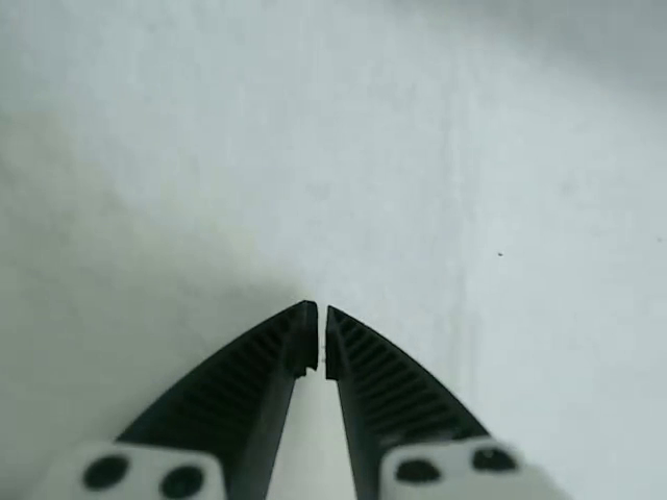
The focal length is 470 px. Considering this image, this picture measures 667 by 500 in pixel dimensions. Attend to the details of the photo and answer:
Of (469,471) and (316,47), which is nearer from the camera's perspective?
(469,471)

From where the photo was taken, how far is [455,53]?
145 mm

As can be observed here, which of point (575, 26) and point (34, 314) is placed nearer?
point (34, 314)

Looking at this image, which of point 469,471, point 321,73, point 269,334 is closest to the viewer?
point 469,471

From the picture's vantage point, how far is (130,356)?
0.126 m

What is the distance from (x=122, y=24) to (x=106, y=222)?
5.5 cm

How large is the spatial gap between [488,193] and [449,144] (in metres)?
0.019

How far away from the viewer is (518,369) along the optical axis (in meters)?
0.143

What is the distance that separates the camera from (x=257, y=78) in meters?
0.135

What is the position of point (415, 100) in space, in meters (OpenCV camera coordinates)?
(0.021, -0.045, 0.142)

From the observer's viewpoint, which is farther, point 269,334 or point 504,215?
point 504,215

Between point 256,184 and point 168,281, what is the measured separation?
0.118 ft

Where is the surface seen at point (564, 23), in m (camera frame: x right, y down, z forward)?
(0.071, -0.073, 0.151)

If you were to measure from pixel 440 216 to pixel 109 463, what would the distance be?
0.341ft

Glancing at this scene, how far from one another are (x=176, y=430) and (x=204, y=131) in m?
0.081

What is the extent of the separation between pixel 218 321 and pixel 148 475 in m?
0.060

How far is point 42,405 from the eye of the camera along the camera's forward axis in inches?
4.79

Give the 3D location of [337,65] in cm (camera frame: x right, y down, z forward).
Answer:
(-0.2, -5.5, 13.9)

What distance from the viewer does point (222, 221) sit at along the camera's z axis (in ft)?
0.431

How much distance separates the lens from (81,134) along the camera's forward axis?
0.126 m

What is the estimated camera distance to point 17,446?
0.394 feet

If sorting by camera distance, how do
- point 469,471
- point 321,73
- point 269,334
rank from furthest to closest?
point 321,73 → point 269,334 → point 469,471

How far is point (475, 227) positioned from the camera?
143 millimetres
